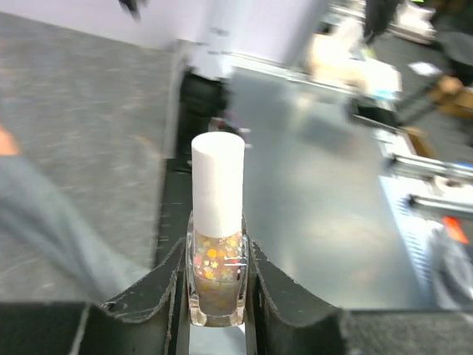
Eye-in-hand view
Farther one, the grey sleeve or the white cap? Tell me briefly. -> The grey sleeve, it's more distant.
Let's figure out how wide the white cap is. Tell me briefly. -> My estimate is 1.6 centimeters.
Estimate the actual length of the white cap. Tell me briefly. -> That's around 3.4 centimeters.
